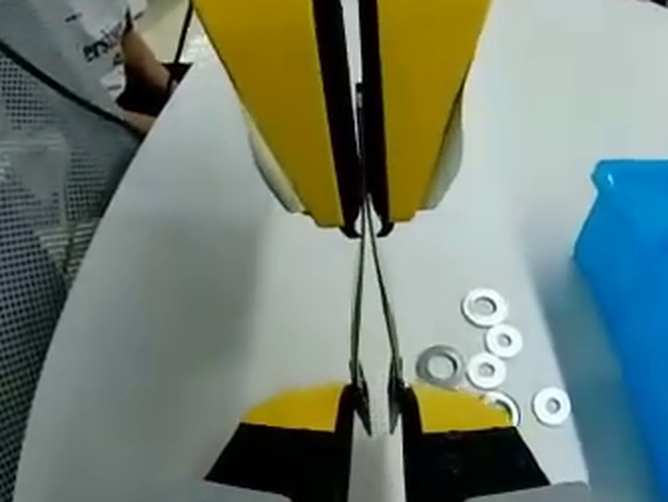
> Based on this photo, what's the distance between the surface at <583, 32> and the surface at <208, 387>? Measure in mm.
557 millimetres
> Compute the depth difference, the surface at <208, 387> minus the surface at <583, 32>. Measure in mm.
-260 millimetres
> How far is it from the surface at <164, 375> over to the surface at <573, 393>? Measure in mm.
165 millimetres
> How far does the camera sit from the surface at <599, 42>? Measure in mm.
395 millimetres
